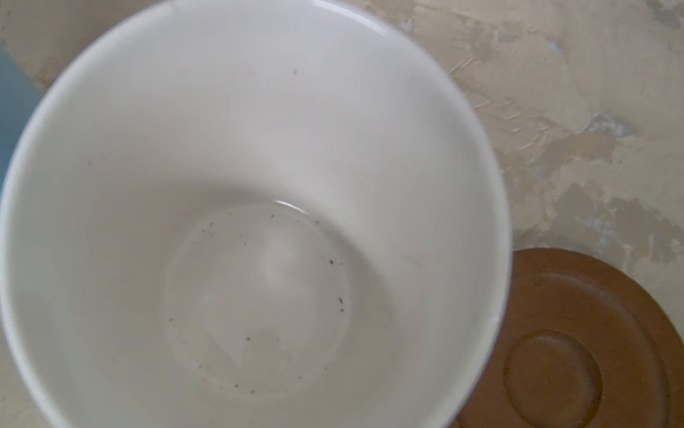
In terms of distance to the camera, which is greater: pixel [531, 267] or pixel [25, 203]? Pixel [531, 267] is the farther one.
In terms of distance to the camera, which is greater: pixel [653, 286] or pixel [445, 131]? Pixel [653, 286] is the farther one.
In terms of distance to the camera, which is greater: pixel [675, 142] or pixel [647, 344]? Pixel [675, 142] is the farther one.
